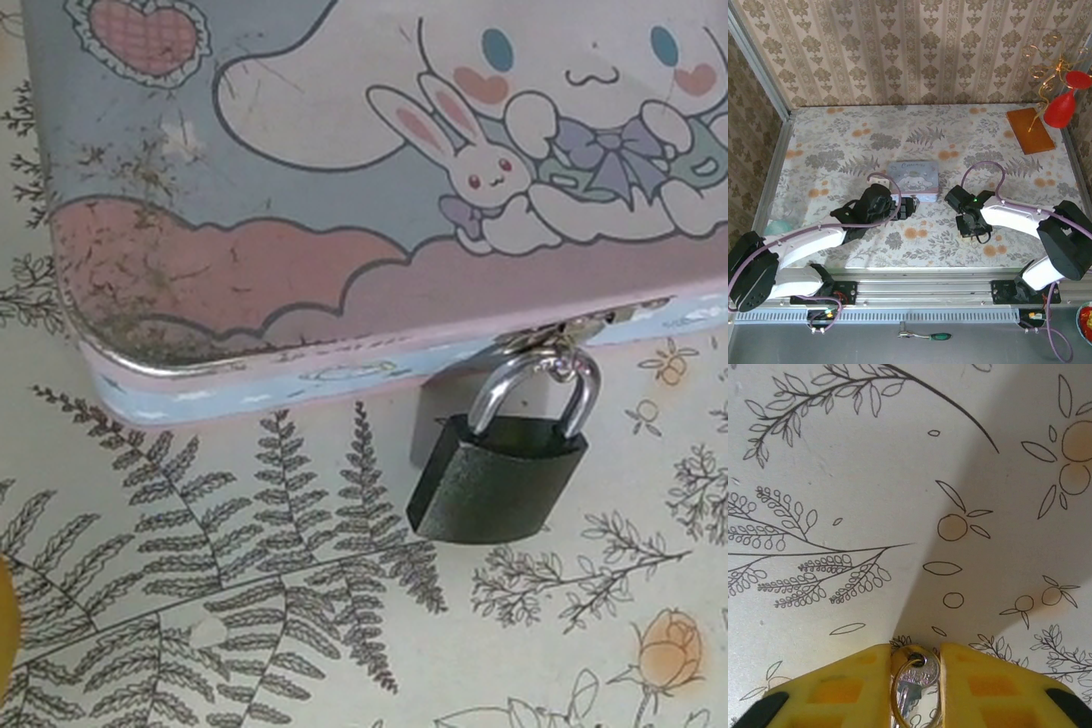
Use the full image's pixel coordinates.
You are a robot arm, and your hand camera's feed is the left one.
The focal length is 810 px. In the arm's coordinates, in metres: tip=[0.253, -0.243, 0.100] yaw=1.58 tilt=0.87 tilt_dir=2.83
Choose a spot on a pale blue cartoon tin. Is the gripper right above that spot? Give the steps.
Pale blue cartoon tin: at (458, 57)
Going straight down, the gripper lands at: (277, 589)
Error right in the image ≈ 0.011 m
Error up in the image ≈ 0.081 m
Image right, in the arm's axes = (cos(yaw), sin(yaw)) = (cos(1.58), sin(1.58)) = (-0.009, 1.000)
Image up, in the arm's axes = (-sin(yaw), cos(yaw)) = (-1.000, -0.009)
Move = error right * image right + error up * image up = 0.011 * (-0.009, 1.000) + 0.081 * (-1.000, -0.009) = (-0.081, 0.010) m
Goal = tip + move = (0.253, -0.243) + (-0.081, 0.010) = (0.172, -0.233) m
Length of the move = sqrt((-0.081)^2 + 0.010^2) = 0.082 m
Lined up (within 0.02 m)? 0.082 >= 0.02, so no
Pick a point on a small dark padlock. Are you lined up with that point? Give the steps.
Small dark padlock: at (495, 475)
Going straight down, the gripper lands at: (277, 589)
Error right in the image ≈ 0.038 m
Error up in the image ≈ 0.022 m
Image right, in the arm's axes = (cos(yaw), sin(yaw)) = (cos(1.58), sin(1.58)) = (-0.009, 1.000)
Image up, in the arm's axes = (-sin(yaw), cos(yaw)) = (-1.000, -0.009)
Move = error right * image right + error up * image up = 0.038 * (-0.009, 1.000) + 0.022 * (-1.000, -0.009) = (-0.022, 0.038) m
Goal = tip + move = (0.253, -0.243) + (-0.022, 0.038) = (0.231, -0.205) m
Length of the move = sqrt((-0.022)^2 + 0.038^2) = 0.044 m
Lined up (within 0.02 m)? 0.044 >= 0.02, so no
